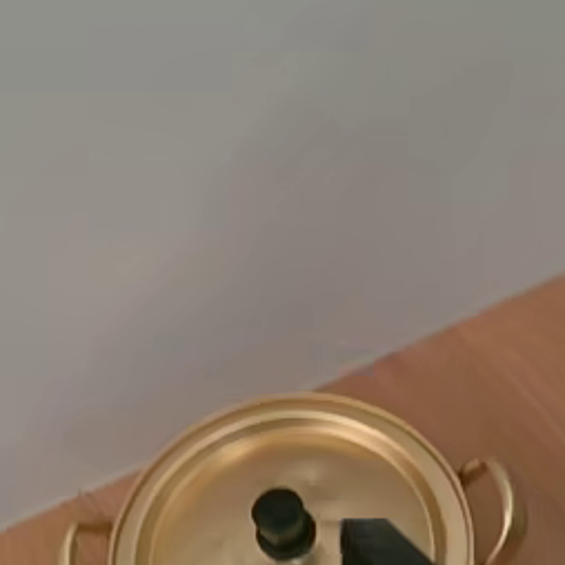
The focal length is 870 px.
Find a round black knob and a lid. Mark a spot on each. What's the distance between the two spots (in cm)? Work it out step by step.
Round black knob: pixel (283, 519), depth ≈ 37.9 cm
Lid: pixel (223, 557), depth ≈ 40.0 cm
Gap across the image ≈ 3.5 cm
Depth gap = 40.0 − 37.9 = 2.1 cm
Total distance = √(gap across the image² + depth gap²) = √(3.5² + 2.1²) = 4.1 cm
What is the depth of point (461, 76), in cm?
43.7
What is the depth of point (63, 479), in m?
0.52
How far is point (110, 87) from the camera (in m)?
0.37
